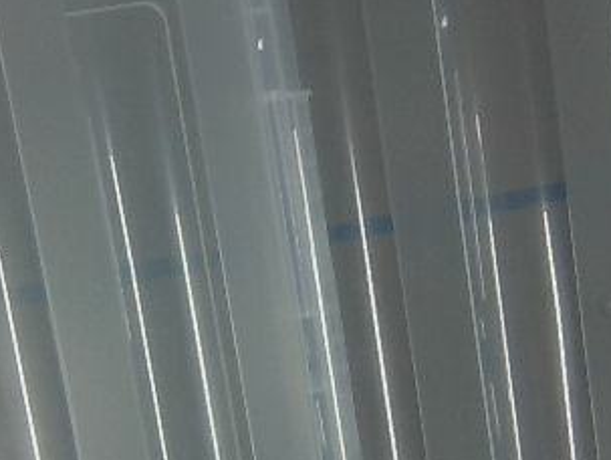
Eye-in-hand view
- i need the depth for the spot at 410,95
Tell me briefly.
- Around 50.0 centimetres.
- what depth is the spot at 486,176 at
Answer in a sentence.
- Its depth is about 50.8 centimetres.
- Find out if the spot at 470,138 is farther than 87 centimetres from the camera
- no
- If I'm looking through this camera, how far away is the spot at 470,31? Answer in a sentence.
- It's roughly 49.8 centimetres from the lens.
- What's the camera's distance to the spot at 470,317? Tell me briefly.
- 51.7 centimetres or so.
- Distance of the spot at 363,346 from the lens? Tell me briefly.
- Roughly 51.4 centimetres from the viewpoint.
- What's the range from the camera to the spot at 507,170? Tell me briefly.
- Maybe 50.8 centimetres.
